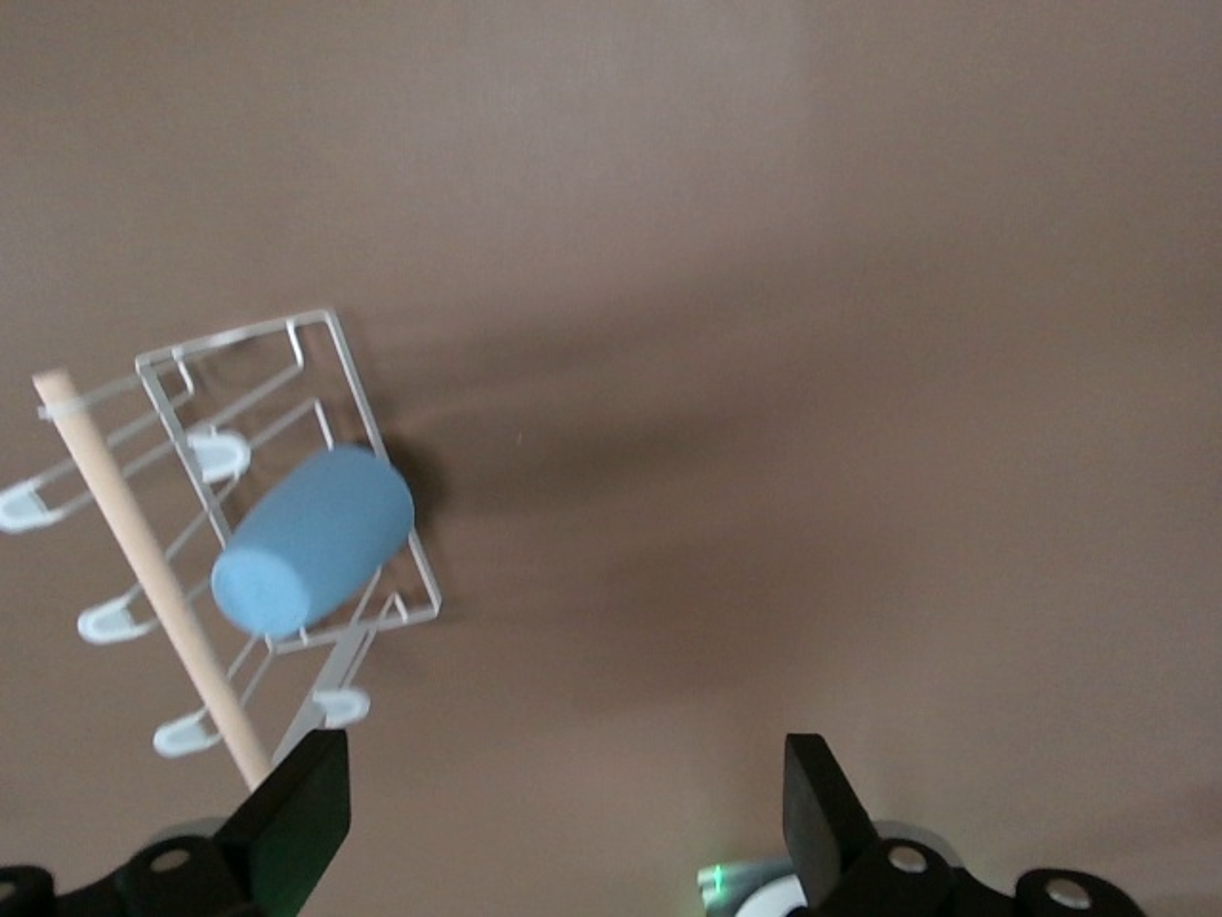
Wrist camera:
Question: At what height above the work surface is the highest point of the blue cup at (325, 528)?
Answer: 0.174 m

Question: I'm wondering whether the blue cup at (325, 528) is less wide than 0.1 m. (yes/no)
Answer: yes

